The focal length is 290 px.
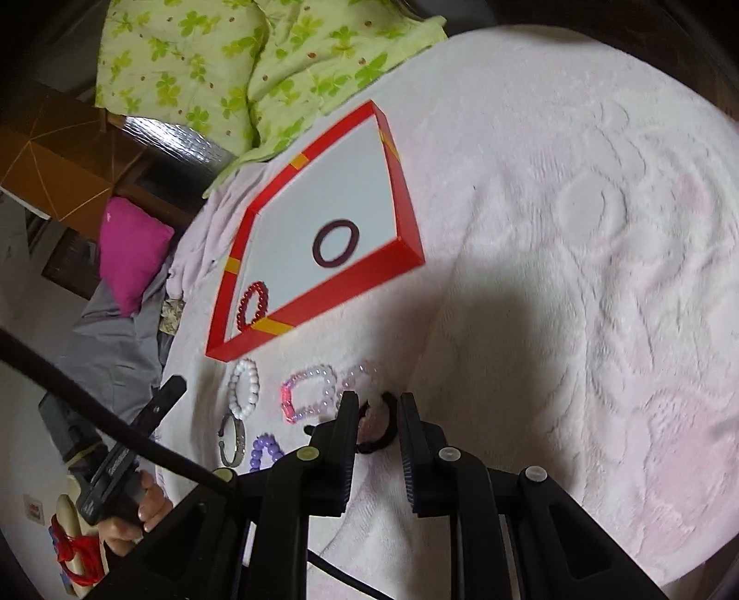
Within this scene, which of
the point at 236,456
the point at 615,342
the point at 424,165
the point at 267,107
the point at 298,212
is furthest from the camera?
the point at 267,107

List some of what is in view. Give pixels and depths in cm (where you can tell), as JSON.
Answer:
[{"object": "purple bead bracelet", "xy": [264, 450]}, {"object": "white bead bracelet", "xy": [244, 389]}, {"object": "red shallow box", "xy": [323, 296], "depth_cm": 20.1}, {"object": "silver bangle", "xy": [232, 436]}, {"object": "dark maroon bangle", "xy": [336, 243]}, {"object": "red bead bracelet", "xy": [251, 306]}]

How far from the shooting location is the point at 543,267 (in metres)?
0.128

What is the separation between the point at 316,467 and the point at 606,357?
12.5cm

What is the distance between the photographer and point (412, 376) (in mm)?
155

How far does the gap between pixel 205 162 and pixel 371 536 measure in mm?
1249

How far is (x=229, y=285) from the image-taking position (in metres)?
0.348

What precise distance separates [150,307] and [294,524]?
0.959 metres

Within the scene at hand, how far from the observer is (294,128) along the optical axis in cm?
54.7

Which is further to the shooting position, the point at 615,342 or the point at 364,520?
the point at 364,520

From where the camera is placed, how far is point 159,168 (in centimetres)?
76.5

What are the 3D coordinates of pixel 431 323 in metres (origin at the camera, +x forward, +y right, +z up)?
(0.159, 0.032, 0.001)

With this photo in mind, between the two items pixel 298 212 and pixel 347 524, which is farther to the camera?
pixel 298 212

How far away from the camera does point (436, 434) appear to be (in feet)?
0.291

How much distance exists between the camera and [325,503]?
0.065 meters

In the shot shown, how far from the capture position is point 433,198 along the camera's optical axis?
0.647 ft

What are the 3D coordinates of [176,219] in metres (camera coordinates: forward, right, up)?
(0.821, -0.742, 0.397)

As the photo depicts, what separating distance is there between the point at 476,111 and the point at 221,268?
53.2 cm
